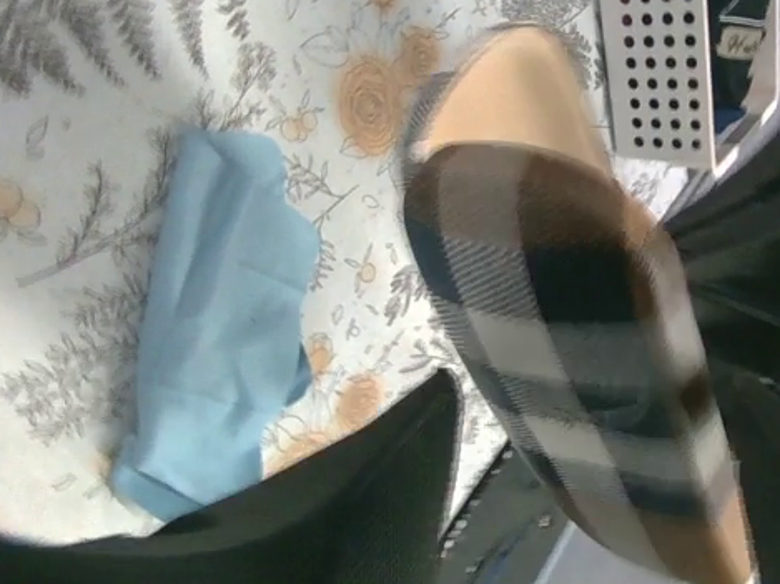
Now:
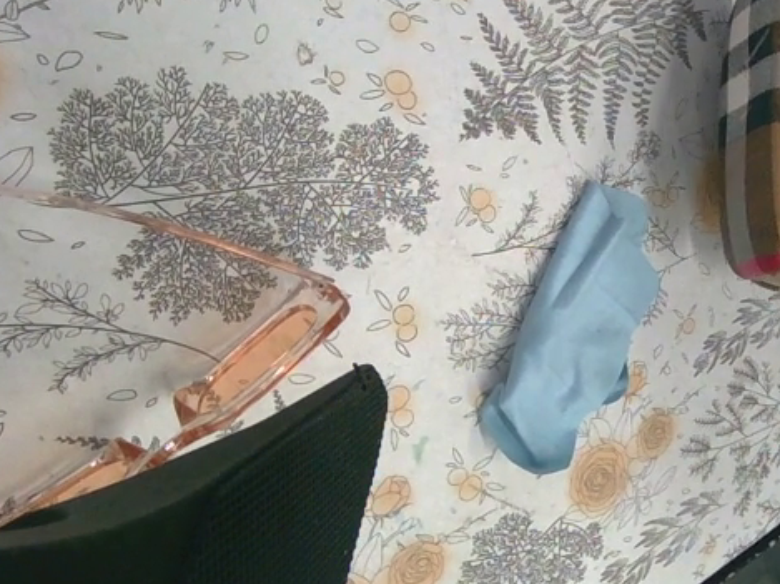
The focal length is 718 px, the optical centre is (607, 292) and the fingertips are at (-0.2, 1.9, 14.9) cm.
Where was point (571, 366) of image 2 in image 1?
[228, 379]
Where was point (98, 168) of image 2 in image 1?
out of view
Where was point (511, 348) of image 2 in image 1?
[131, 386]
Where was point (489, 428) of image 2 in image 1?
[132, 495]
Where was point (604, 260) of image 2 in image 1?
[240, 230]
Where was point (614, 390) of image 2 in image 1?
[295, 383]
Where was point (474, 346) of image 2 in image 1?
[71, 403]
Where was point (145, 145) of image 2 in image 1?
out of view
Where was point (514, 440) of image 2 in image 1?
[175, 498]
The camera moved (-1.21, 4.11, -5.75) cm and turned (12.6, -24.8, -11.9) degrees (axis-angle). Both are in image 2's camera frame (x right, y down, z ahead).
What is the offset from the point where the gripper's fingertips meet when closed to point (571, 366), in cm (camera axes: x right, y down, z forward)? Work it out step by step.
Same point in image 1: (228, 379)
Lens distortion: small
Without the rotation = (228, 379) rotated by (-12.6, 24.8, 11.9) degrees = (537, 482)
Parallax in y = 482 − 366 = 116 px
Pixels from centre = 482 − 292 = 190 px
Depth = (focal length × move down − pixels from centre × move ahead) ÷ parallax = (718 × 4.11 − 190 × (-5.75)) ÷ 116 = (2950.98 − (-1092.5)) ÷ 116 = 4043.48 ÷ 116 = 34.9 cm
Right of the camera = (x − centre x) × depth ÷ focal length = (571 − 607) × 34.9 ÷ 718 = -1.7 cm
Down from the camera = (y − centre y) × depth ÷ focal length = (366 − 292) × 34.9 ÷ 718 = 3.6 cm
From the fingertips = (right, down, depth) − fingertips = (-1.7, 3.6, 34.9) − (-0.2, 1.9, 14.9) = (-1.5, 1.7, 20.0) cm
Between the fingers? no
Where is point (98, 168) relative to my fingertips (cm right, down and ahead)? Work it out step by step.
Same point in image 1: out of view, so can't triangulate
Estimated depth ≈ 23.4 cm
Right of the camera ≈ -16.8 cm
Down from the camera ≈ -4.1 cm
From the fingertips = (right, down, depth) − fingertips = (-16.8, -4.1, 23.4) − (-0.2, 1.9, 14.9) = (-16.6, -6.0, 8.5) cm
Between the fingers? no
